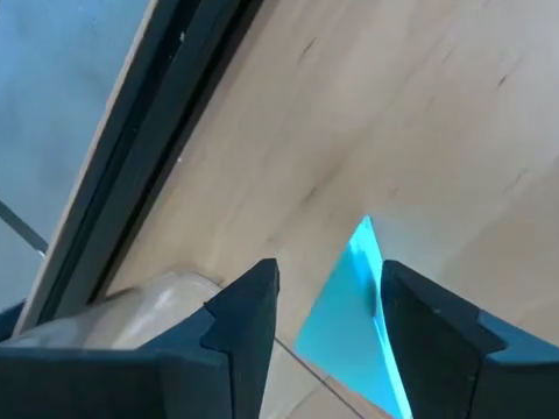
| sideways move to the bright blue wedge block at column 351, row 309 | right: 9 mm |
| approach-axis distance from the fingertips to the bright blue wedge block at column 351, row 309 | 15 mm |
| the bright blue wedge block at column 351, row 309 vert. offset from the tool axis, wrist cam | down: 21 mm |
